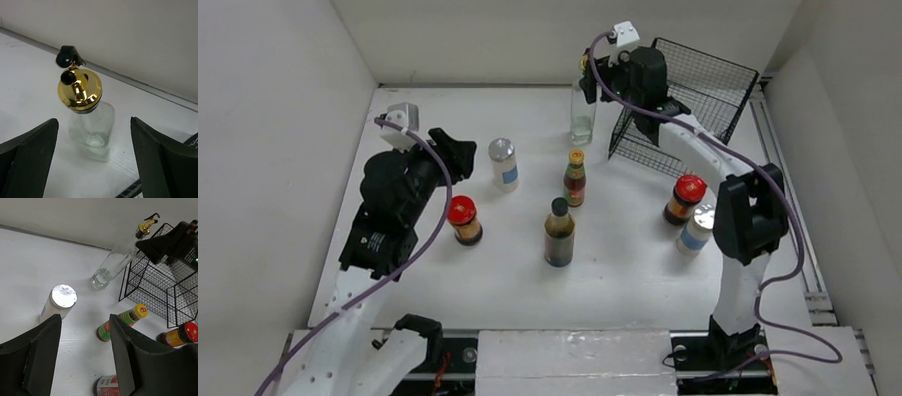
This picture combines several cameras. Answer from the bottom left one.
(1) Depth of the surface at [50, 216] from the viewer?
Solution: Relative to the camera, the surface at [50, 216] sits at a depth of 55.2 cm.
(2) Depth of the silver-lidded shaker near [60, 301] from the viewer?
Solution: Relative to the camera, the silver-lidded shaker near [60, 301] sits at a depth of 31.9 cm.
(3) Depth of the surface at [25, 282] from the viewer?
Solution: Relative to the camera, the surface at [25, 282] sits at a depth of 46.1 cm.
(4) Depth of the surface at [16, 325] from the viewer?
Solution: Relative to the camera, the surface at [16, 325] sits at a depth of 39.3 cm.
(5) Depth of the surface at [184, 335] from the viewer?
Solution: Relative to the camera, the surface at [184, 335] sits at a depth of 51.1 cm.
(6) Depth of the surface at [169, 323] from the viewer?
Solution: Relative to the camera, the surface at [169, 323] sits at a depth of 67.9 cm.
